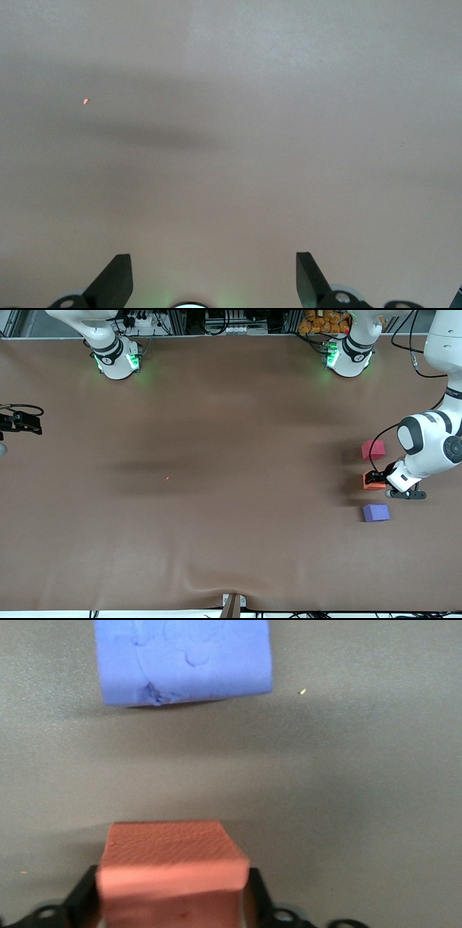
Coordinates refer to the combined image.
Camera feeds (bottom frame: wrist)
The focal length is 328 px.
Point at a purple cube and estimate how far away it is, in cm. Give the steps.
Location: (181, 631)
Opposite edges: (95, 636), (268, 624)
Size in pixels = sqrt((268 - 95)^2 + (636 - 624)^2) = 173 px
Actual size ≈ 6.0 cm
Depth = focal length * actual size / size in pixels = 328 * 6.0 / 173 = 11.4 cm
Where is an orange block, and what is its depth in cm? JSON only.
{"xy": [172, 860], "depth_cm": 13.2}
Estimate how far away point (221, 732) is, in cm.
17.9
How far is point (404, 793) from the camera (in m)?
0.198
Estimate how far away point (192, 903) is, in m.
0.129
